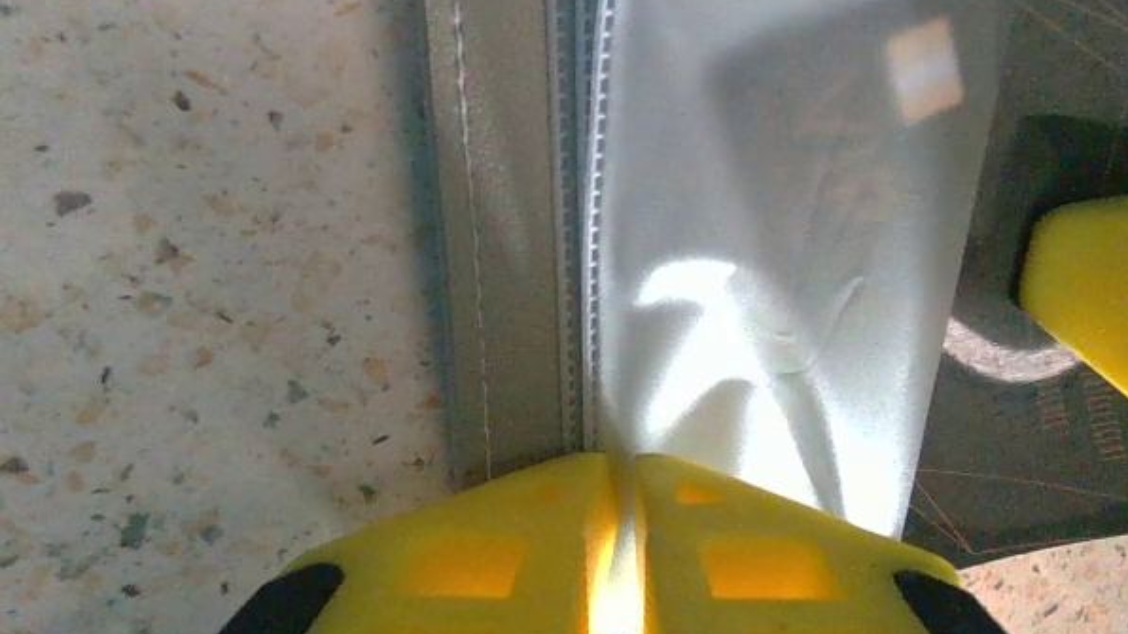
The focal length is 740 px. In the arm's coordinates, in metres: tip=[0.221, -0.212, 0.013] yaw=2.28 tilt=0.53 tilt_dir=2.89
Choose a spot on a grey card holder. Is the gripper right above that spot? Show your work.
Grey card holder: at (496, 146)
Going straight down, the gripper lands at: (598, 471)
Error right in the image: about -0.013 m
Error up in the image: about 0.044 m
Image right, in the arm's axes = (cos(yaw), sin(yaw)) = (cos(2.28), sin(2.28)) = (-0.651, 0.759)
Image up, in the arm's axes = (-sin(yaw), cos(yaw)) = (-0.759, -0.651)
Move = error right * image right + error up * image up = -0.013 * (-0.651, 0.759) + 0.044 * (-0.759, -0.651) = (-0.025, -0.039) m
Target = tip + move = (0.221, -0.212) + (-0.025, -0.039) = (0.196, -0.251) m
Length of the move = sqrt((-0.025)^2 + (-0.039)^2) = 0.046 m
Lined up (within 0.02 m)? 0.046 >= 0.02, so no
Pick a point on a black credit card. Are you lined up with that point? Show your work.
Black credit card: at (1070, 127)
Going straight down, the gripper lands at: (598, 471)
Error right in the image: about 0.067 m
Error up in the image: about 0.046 m
Image right, in the arm's axes = (cos(yaw), sin(yaw)) = (cos(2.28), sin(2.28)) = (-0.651, 0.759)
Image up, in the arm's axes = (-sin(yaw), cos(yaw)) = (-0.759, -0.651)
Move = error right * image right + error up * image up = 0.067 * (-0.651, 0.759) + 0.046 * (-0.759, -0.651) = (-0.079, 0.021) m
Target = tip + move = (0.221, -0.212) + (-0.079, 0.021) = (0.142, -0.191) m
Length of the move = sqrt((-0.079)^2 + 0.021^2) = 0.082 m
Lined up (within 0.02 m)? 0.082 >= 0.02, so no
